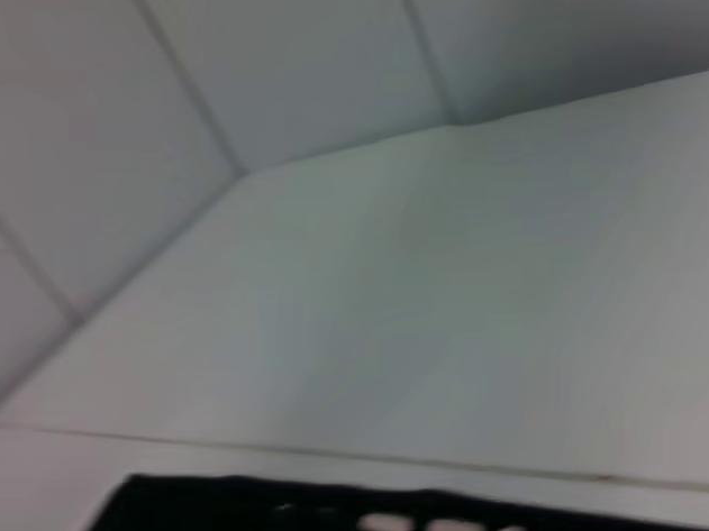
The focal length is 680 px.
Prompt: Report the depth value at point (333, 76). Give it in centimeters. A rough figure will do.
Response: About 98 cm from the camera.

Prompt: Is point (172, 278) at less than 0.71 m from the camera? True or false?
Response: false

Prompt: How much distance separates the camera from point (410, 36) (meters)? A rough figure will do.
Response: 0.89 m.

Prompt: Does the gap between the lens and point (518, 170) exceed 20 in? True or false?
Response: true

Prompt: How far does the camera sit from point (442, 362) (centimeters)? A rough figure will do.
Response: 53 cm, roughly.

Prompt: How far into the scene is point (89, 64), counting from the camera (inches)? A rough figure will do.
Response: It's 38 in away.

